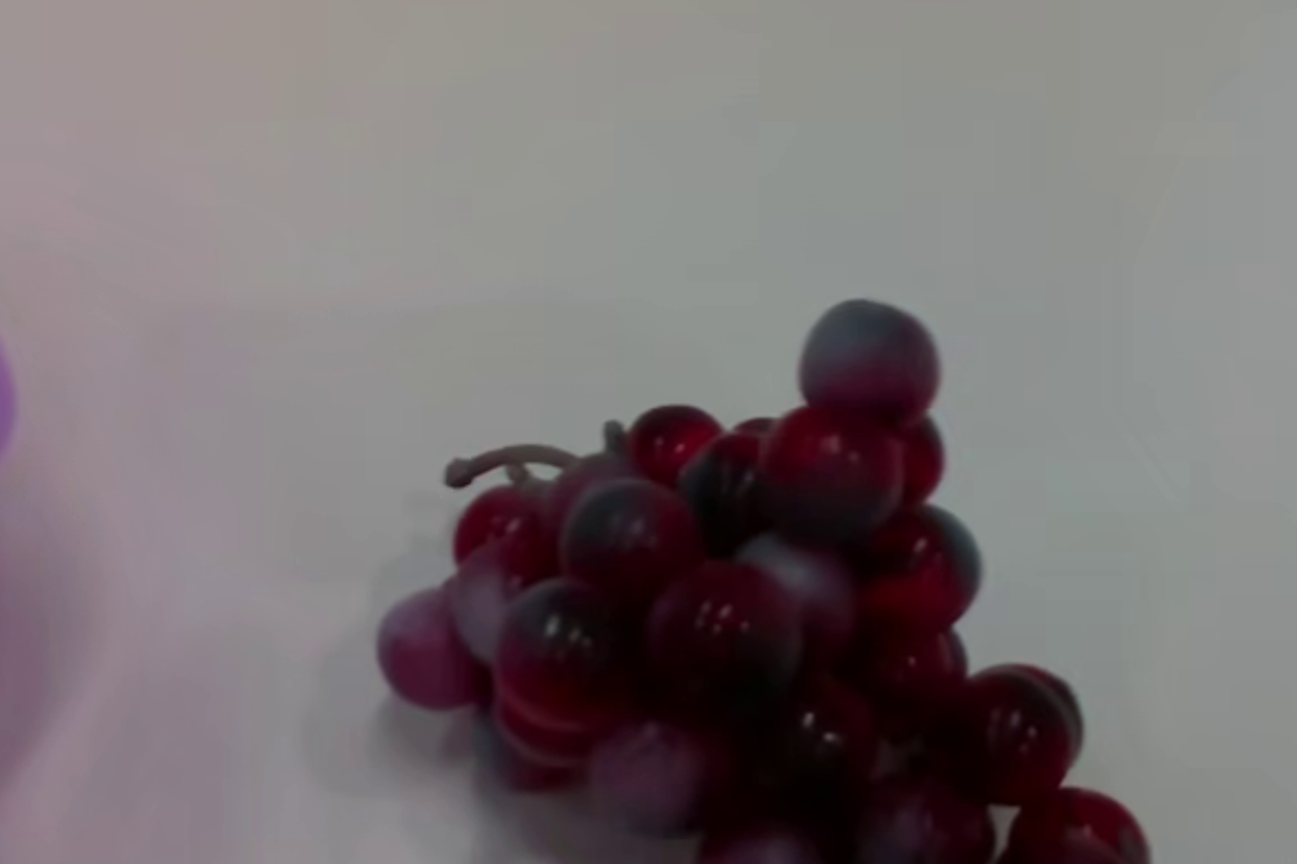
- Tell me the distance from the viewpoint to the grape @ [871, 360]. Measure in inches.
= 7.1
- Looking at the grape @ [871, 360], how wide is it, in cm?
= 1.8
